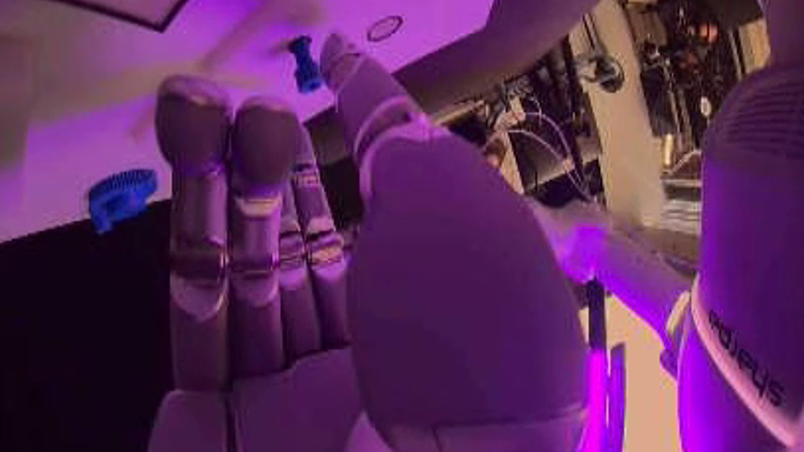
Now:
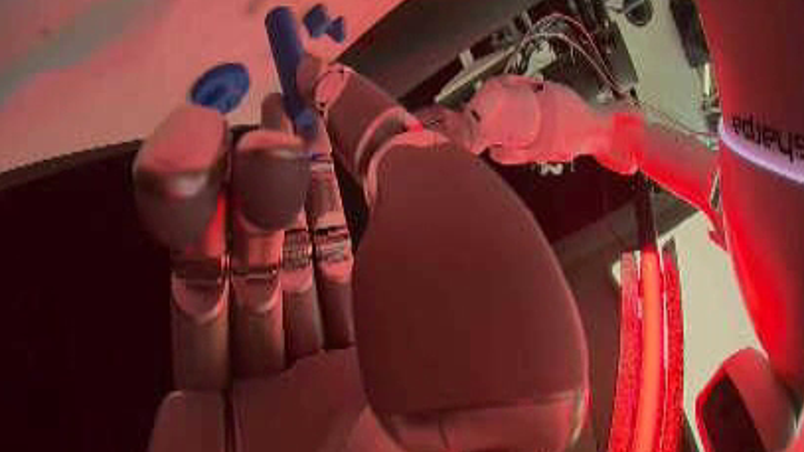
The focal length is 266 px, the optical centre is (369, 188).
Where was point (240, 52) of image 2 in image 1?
[141, 168]
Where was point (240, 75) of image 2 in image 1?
[145, 189]
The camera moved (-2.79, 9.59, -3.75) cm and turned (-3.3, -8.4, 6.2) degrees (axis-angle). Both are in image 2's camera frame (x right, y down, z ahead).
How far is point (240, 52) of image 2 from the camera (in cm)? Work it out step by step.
Match in image 1: (141, 168)
Lens distortion: too large to triangulate
Depth: about 21.6 cm
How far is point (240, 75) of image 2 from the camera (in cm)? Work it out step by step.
Match in image 1: (145, 189)
Lens distortion: too large to triangulate
Depth: about 23.2 cm
